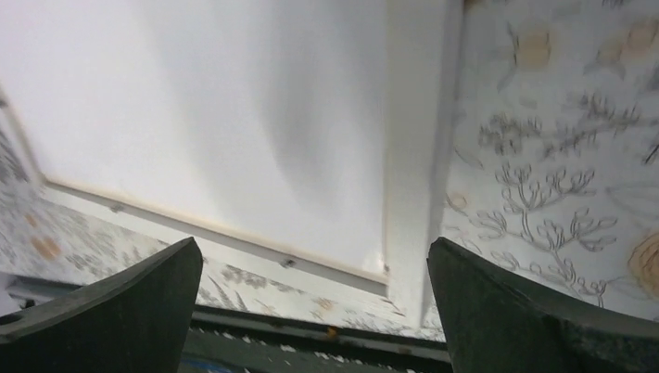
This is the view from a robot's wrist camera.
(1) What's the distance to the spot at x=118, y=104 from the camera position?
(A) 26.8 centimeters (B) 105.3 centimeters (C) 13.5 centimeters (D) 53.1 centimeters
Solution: (A) 26.8 centimeters
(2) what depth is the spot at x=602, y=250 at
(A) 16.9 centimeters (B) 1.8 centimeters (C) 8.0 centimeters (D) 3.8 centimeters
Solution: (A) 16.9 centimeters
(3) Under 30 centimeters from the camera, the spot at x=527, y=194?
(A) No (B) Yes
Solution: (B) Yes
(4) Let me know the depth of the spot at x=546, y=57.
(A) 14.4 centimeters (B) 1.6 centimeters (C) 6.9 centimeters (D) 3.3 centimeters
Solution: (A) 14.4 centimeters
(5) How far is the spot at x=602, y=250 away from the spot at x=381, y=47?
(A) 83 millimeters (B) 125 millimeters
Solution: (B) 125 millimeters
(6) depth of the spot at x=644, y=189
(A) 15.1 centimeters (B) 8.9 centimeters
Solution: (A) 15.1 centimeters
